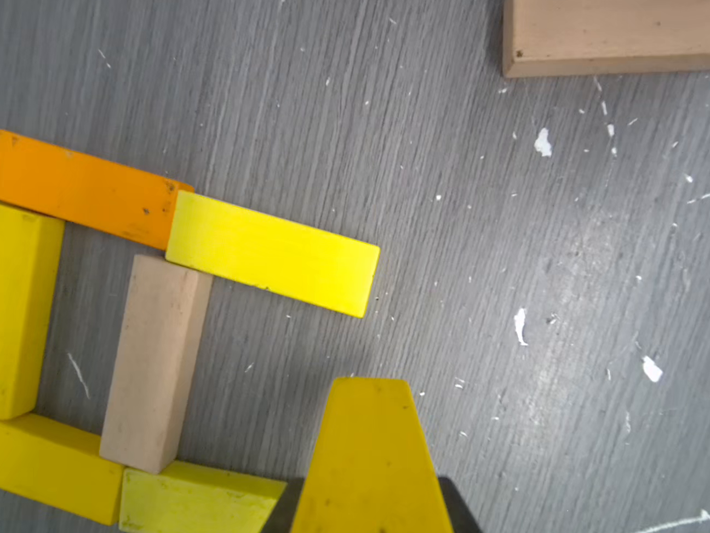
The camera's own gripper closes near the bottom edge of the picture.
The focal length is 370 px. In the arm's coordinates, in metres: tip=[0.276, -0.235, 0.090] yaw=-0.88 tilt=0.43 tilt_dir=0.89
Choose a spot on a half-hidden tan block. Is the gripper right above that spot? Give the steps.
Half-hidden tan block: pixel (166, 306)
Where the gripper would land: (378, 402)
Gap right in the image ≈ -0.091 m
Gap up in the image ≈ 0.043 m
Image right, in the arm's axes = (cos(yaw), sin(yaw)) = (cos(-0.88), sin(-0.88)) = (0.637, -0.771)
Image up, in the arm's axes = (-sin(yaw), cos(yaw)) = (0.771, 0.637)
Move = gap right · image right + gap up · image up = -0.091 · (0.637, -0.771) + 0.043 · (0.771, 0.637) = (-0.025, 0.098) m
New position = tip + move = (0.276, -0.235) + (-0.025, 0.098) = (0.251, -0.137) m
Distance to move = √((-0.025)² + 0.098²) = 0.101 m
Lined up (within 0.02 m)? 0.101 ≥ 0.02, so no
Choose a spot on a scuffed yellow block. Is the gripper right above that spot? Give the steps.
Scuffed yellow block: pixel (232, 242)
Where the gripper would land: (378, 402)
Gap right in the image ≈ -0.060 m
Gap up in the image ≈ 0.068 m
Image right, in the arm's axes = (cos(yaw), sin(yaw)) = (cos(-0.88), sin(-0.88)) = (0.637, -0.771)
Image up, in the arm's axes = (-sin(yaw), cos(yaw)) = (0.771, 0.637)
Move = gap right · image right + gap up · image up = -0.060 · (0.637, -0.771) + 0.068 · (0.771, 0.637) = (0.014, 0.090) m
New position = tip + move = (0.276, -0.235) + (0.014, 0.090) = (0.290, -0.145) m
Distance to move = √(0.014² + 0.090²) = 0.091 m
Lined up (within 0.02 m)? 0.091 ≥ 0.02, so no
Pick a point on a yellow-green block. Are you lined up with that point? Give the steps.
Yellow-green block: pixel (206, 507)
Where the gripper would land: (378, 402)
Gap right in the image ≈ -0.076 m
Gap up in the image ≈ -0.040 m
Image right, in the arm's axes = (cos(yaw), sin(yaw)) = (cos(-0.88), sin(-0.88)) = (0.637, -0.771)
Image up, in the arm's axes = (-sin(yaw), cos(yaw)) = (0.771, 0.637)
Move = gap right · image right + gap up · image up = -0.076 · (0.637, -0.771) + (-0.040) · (0.771, 0.637) = (-0.079, 0.033) m
New position = tip + move = (0.276, -0.235) + (-0.079, 0.033) = (0.197, -0.202) m
Distance to move = √((-0.079)² + 0.033²) = 0.086 m
Lined up (within 0.02 m)? 0.086 ≥ 0.02, so no
